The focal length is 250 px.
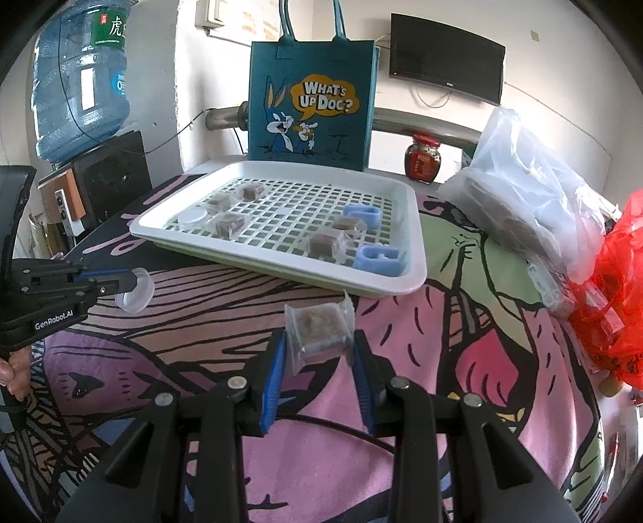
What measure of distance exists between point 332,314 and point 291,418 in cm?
6.8

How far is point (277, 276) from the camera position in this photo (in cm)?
21.8

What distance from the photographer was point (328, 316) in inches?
4.88

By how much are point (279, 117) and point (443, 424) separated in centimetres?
53.7

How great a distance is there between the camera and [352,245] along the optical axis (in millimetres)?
224

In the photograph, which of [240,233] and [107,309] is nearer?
[107,309]

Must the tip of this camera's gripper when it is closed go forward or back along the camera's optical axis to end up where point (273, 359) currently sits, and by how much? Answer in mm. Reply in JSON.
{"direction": "back", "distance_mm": 38}

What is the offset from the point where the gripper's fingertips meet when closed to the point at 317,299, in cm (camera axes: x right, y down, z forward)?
(-0.2, -1.4, 7.3)

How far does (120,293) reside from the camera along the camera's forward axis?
16.2 cm

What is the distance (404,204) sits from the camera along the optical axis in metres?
0.29

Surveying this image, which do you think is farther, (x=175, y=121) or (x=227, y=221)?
(x=175, y=121)

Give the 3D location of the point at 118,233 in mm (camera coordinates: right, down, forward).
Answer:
(-293, -56, 271)

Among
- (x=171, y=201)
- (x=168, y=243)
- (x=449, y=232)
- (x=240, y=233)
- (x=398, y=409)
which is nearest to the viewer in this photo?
(x=398, y=409)

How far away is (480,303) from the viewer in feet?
0.66

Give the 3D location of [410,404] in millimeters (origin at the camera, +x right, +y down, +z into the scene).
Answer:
(29, 41, 65)

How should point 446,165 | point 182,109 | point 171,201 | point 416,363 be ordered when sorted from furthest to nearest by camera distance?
point 446,165 → point 182,109 → point 171,201 → point 416,363

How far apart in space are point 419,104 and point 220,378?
1.66m

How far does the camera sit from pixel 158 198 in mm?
363

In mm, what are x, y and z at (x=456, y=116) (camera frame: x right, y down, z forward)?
(874, -980, 1147)

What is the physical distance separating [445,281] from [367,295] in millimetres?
89

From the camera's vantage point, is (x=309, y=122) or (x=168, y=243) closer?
(x=168, y=243)

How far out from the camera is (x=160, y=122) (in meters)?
0.42

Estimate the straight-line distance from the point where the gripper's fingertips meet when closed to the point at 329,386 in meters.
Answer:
0.04

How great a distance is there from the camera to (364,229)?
26.1cm

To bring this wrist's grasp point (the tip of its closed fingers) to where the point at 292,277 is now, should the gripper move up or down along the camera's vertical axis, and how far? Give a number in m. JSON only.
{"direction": "up", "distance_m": 0.032}

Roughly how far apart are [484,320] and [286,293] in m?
0.18

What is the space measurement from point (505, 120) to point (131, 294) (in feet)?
1.63
